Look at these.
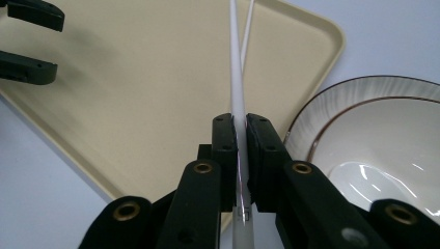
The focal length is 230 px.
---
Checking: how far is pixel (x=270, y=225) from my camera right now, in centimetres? Its depth is about 20.0 cm.
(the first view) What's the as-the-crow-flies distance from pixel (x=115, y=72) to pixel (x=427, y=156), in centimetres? Roughly 33.7 cm in a straight line.
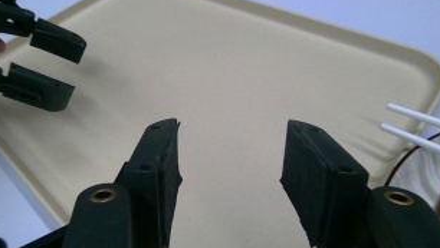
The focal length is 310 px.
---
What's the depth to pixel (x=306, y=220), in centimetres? I'd say 8.9 cm.
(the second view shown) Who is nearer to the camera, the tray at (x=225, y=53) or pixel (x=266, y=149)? Should be pixel (x=266, y=149).
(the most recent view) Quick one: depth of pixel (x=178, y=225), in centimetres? About 21.3 cm.
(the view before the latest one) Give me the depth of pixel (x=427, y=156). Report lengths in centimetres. Estimated at 19.7 cm.
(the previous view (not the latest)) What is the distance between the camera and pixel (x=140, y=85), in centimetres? 27.3 cm.
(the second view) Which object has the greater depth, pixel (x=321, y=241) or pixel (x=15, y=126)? Probably pixel (x=15, y=126).
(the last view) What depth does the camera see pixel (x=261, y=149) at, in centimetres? 24.4 cm from the camera.
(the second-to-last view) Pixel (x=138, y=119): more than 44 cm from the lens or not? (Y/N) N.
